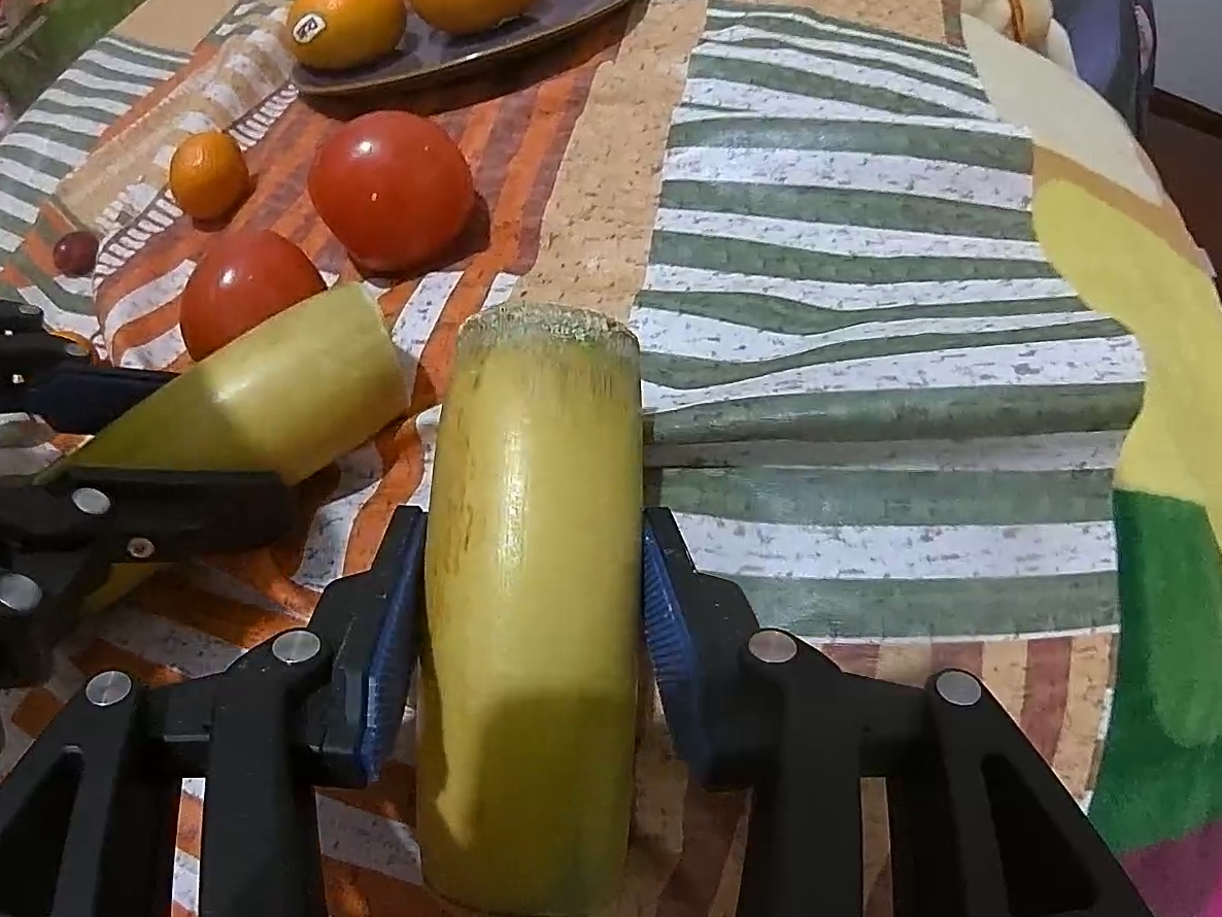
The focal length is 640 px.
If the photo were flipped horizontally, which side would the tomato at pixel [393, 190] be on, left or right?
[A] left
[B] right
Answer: B
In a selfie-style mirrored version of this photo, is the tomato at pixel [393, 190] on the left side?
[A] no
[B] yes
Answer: A
